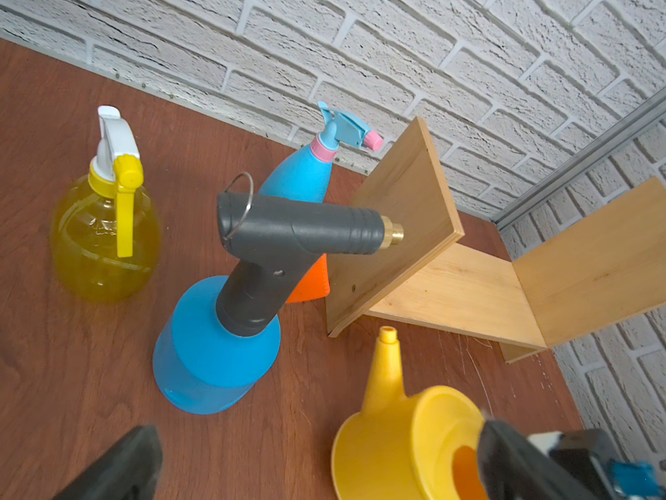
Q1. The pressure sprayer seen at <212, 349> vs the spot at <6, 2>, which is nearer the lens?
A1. the pressure sprayer seen at <212, 349>

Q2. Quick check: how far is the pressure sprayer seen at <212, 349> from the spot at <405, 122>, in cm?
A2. 52.6 cm

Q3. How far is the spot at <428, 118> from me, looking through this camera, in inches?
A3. 24.9 in

